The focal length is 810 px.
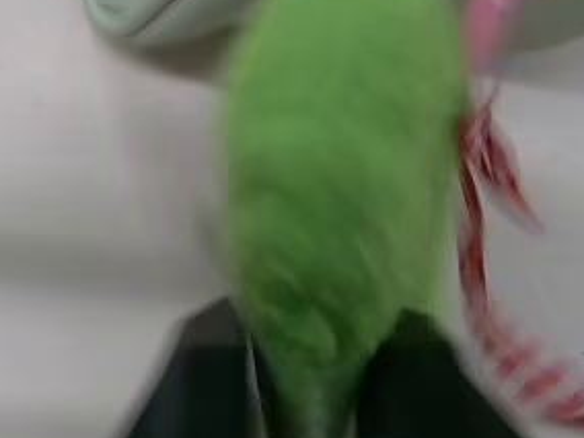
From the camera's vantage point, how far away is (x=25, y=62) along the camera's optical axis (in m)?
0.16

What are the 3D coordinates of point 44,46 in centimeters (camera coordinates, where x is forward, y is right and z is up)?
(16.5, -5.1, 3.6)

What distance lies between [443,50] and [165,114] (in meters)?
0.10

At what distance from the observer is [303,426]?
0.270 ft

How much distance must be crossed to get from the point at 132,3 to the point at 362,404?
10.4 centimetres

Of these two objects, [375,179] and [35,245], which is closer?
[375,179]

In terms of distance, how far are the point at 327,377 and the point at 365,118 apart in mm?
25

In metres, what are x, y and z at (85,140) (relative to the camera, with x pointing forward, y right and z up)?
(0.165, -0.043, 0.016)

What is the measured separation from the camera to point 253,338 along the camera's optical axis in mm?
80

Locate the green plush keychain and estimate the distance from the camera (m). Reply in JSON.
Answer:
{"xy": [336, 181], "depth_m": 0.079}

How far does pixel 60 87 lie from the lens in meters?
0.17

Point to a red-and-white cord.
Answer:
(517,367)

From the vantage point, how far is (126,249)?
0.16 meters

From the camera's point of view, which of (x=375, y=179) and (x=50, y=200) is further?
(x=50, y=200)

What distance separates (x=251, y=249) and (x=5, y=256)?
0.09m

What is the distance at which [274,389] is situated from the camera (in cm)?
8.1

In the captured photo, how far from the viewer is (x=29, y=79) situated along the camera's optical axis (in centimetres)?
16.2

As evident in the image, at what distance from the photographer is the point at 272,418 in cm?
8.3

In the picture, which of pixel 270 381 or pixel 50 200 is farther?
pixel 50 200
